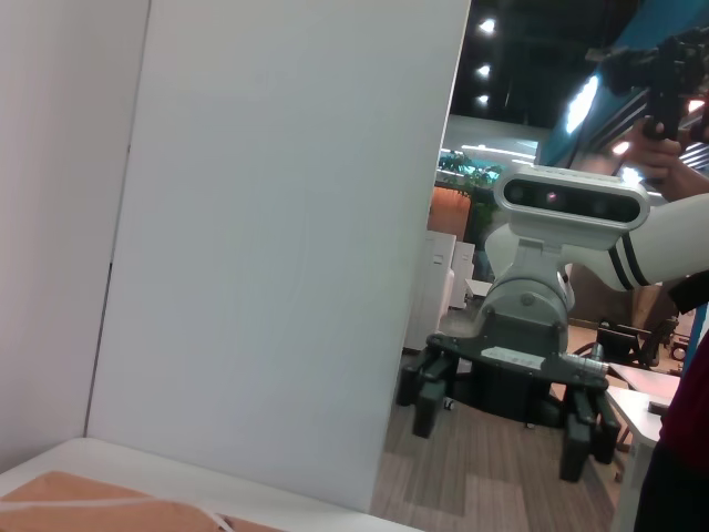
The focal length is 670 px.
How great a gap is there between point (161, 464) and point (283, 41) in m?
0.542

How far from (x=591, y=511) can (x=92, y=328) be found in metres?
2.117

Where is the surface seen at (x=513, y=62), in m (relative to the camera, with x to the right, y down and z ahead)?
(1.260, -1.566, 5.154)

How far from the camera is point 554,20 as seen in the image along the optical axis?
16.463ft

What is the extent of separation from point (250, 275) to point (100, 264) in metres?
0.199

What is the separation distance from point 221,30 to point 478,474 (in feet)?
7.204

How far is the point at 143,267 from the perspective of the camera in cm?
86.3

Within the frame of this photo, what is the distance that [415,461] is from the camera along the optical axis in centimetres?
262.9

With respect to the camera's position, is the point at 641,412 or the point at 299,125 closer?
the point at 299,125

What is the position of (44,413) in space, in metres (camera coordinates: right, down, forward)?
(-0.378, 0.182, 0.853)

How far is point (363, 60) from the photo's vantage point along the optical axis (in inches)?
30.11

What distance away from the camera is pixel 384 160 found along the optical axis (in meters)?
0.773

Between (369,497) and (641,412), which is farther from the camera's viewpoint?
(641,412)

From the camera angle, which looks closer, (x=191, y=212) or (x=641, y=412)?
(x=191, y=212)

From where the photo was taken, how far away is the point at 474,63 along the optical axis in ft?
17.152

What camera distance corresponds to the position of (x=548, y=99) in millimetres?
5145

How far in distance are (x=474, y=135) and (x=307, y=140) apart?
15.344 feet

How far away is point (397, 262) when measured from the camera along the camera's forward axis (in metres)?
0.783

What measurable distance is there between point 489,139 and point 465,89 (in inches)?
16.97

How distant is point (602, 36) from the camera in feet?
16.295

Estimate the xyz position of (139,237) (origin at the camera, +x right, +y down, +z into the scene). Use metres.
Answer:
(-0.264, -0.040, 0.859)
